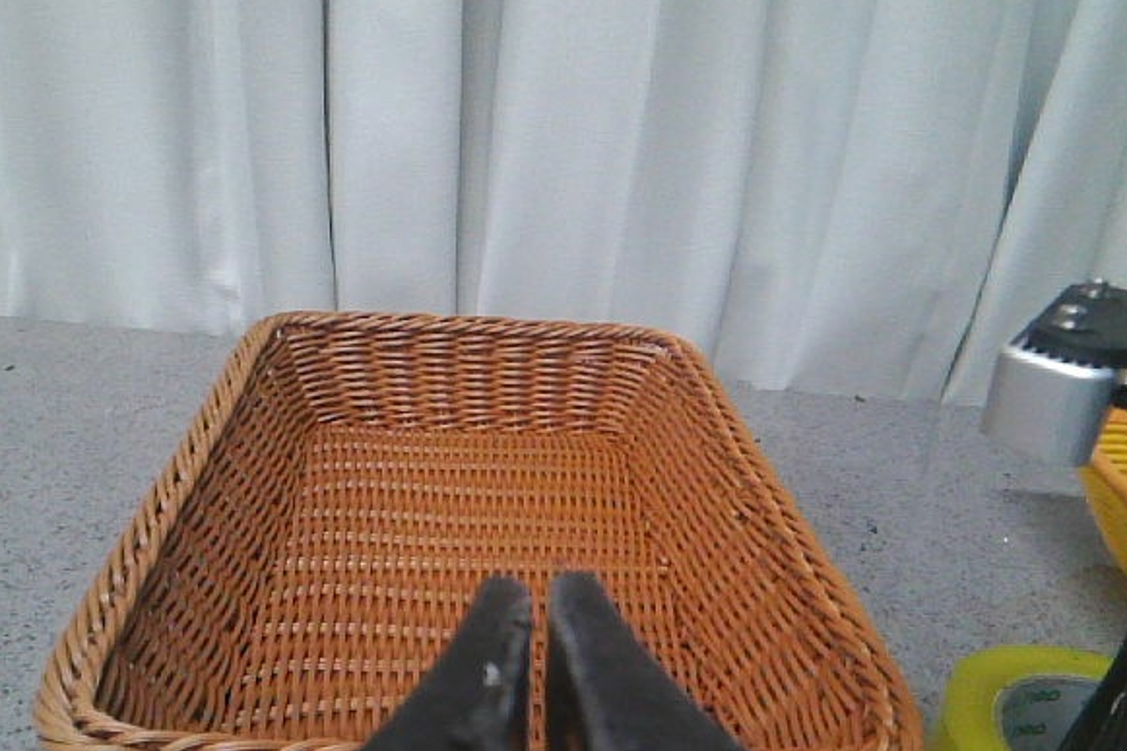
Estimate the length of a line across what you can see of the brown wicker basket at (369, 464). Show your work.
Actual size ~ 24.5 cm
Edges: (88, 593), (813, 537)
Apparent size = sqrt((813 - 88)**2 + (593 - 537)**2) = 727 px
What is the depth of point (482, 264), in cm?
64.4
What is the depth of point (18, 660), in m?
0.352
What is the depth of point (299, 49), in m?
0.570
